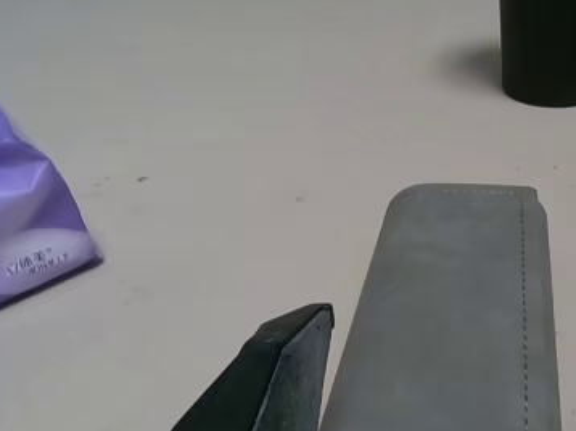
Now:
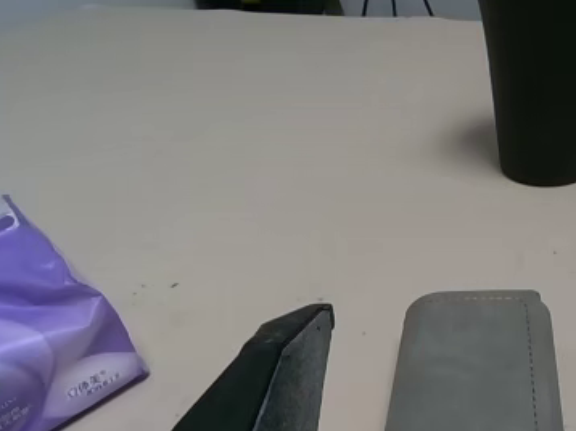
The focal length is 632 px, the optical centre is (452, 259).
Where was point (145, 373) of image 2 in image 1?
[98, 259]
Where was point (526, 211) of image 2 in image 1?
[528, 129]
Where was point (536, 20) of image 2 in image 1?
out of view
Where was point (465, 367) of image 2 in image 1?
[449, 257]
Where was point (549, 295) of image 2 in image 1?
[547, 207]
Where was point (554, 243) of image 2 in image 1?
[555, 160]
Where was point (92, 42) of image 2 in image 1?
out of view
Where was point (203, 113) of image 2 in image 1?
[192, 25]
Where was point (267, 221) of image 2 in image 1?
[249, 125]
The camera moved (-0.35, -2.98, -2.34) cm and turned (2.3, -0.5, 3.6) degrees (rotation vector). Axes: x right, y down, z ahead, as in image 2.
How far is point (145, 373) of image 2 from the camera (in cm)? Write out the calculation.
Match in image 1: (98, 259)
Lens distortion: small
Corrected for the turn = (98, 259) rotated by (-2.3, 0.5, -3.6) degrees = (106, 306)
Shift in y = 306 - 373 = -67 px
Pixels from centre = 306 - 259 = 47 px
Depth = (focal length * move down - pixels from centre * move ahead) / shift = (632 * (-2.98) - 47 * (-2.34)) / (-67) = (-1883.36 - (-109.98)) / (-67) = -1773.38 / (-67) = 26.5 cm
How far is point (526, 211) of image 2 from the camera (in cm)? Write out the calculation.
Match in image 1: (528, 129)
Lens distortion: small
Corrected for the turn = (528, 129) rotated by (-2.3, 0.5, -3.6) degrees = (526, 150)
Shift in y = 150 - 211 = -61 px
Pixels from centre = 150 - 259 = -109 px
Depth = (focal length * move down - pixels from centre * move ahead) / shift = (632 * (-2.98) - (-109) * (-2.34)) / (-61) = (-1883.36 - 255.06) / (-61) = -2138.42 / (-61) = 35.1 cm
